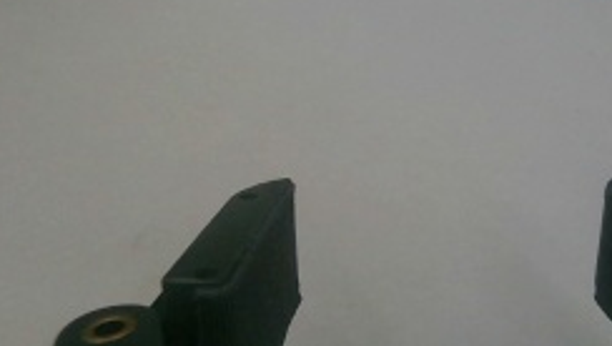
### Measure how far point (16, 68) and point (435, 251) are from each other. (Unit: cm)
19.5 cm

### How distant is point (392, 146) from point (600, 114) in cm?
9.3 cm

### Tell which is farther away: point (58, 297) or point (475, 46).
point (475, 46)

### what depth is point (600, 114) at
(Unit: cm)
21.8 cm

